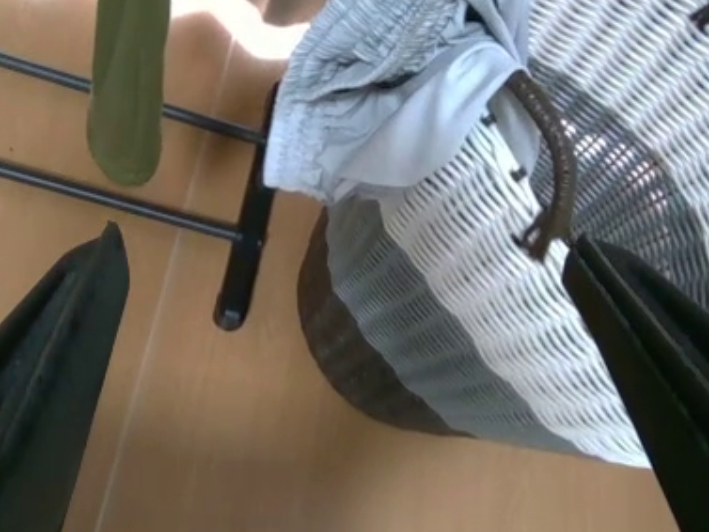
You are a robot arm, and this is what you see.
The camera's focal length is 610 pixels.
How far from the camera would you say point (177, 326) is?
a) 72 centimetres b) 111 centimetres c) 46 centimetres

a)

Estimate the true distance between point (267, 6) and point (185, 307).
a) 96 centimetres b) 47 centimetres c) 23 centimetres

b)

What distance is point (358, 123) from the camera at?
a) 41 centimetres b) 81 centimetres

a)

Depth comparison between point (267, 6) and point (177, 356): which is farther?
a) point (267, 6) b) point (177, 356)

a)

